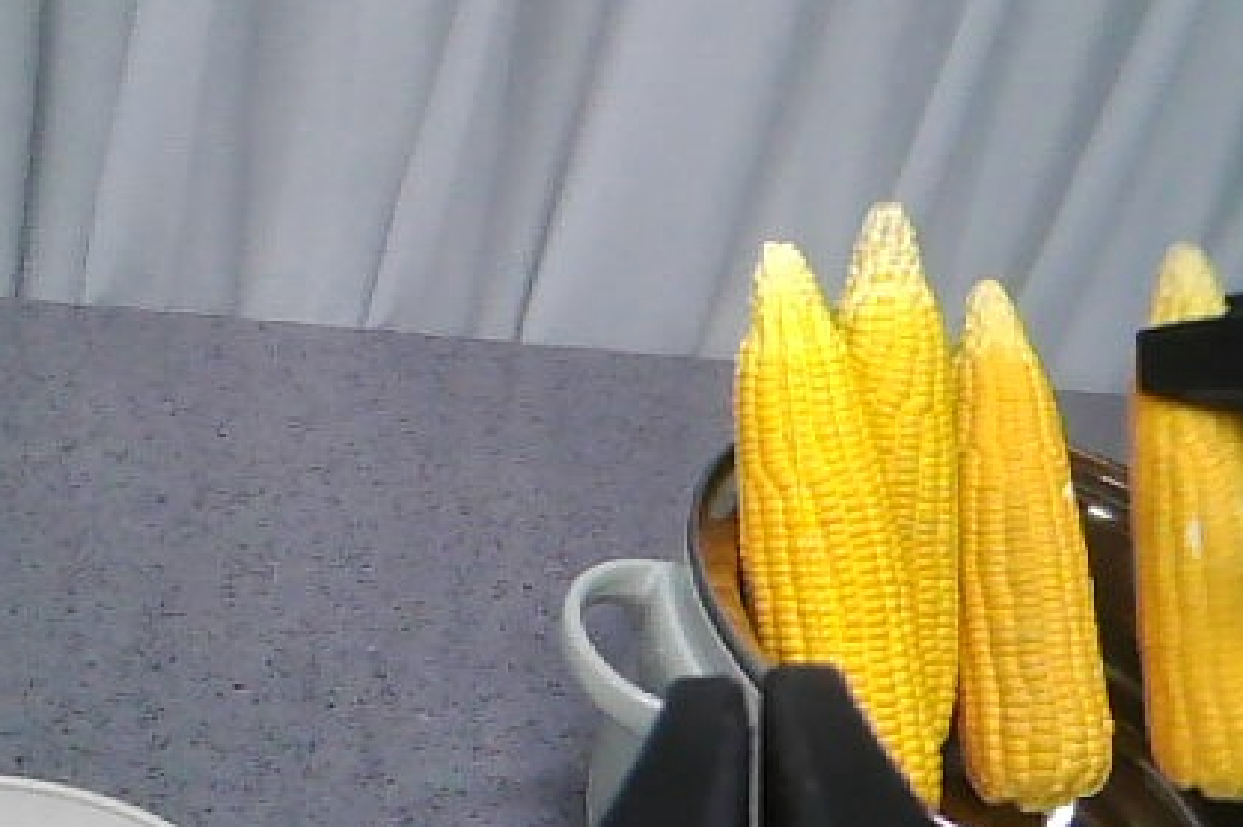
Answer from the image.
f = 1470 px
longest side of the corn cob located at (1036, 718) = 15 cm
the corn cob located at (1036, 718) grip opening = 4 cm
